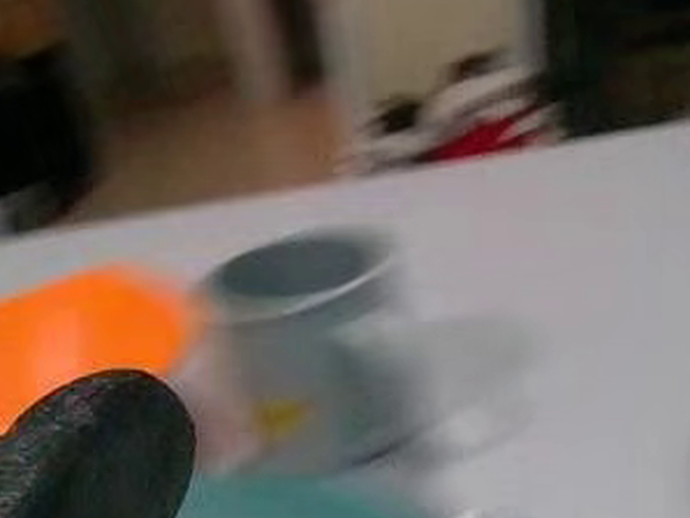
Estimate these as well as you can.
* **depth order point <239, 445> vs point <40, 352> - farther:** point <40, 352>
* **viewer distance to point <21, 484>:** 2.7 in
* **estimated depth of point <355, 442>:** 14.5 in
* **more distant: point <554, 514> or point <174, 461>:** point <554, 514>
